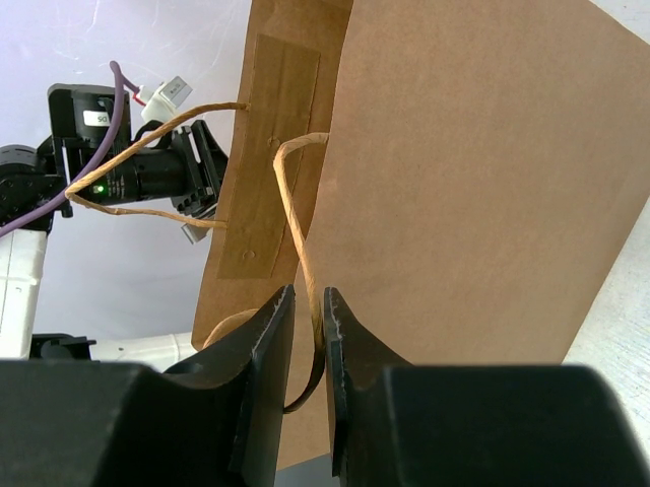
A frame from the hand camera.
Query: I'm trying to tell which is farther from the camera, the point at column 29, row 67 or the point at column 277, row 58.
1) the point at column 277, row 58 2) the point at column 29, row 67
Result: 2) the point at column 29, row 67
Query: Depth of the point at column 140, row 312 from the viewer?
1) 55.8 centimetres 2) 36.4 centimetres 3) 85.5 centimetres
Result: 3) 85.5 centimetres
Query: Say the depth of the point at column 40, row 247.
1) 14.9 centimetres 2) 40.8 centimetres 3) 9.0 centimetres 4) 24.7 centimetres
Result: 2) 40.8 centimetres
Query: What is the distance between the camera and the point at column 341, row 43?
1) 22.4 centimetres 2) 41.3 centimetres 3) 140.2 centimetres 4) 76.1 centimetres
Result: 1) 22.4 centimetres
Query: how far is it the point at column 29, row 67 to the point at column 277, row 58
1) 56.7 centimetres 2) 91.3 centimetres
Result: 1) 56.7 centimetres
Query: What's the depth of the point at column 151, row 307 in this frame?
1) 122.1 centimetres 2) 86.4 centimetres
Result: 2) 86.4 centimetres
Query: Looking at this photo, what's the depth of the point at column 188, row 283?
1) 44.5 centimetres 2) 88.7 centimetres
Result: 2) 88.7 centimetres
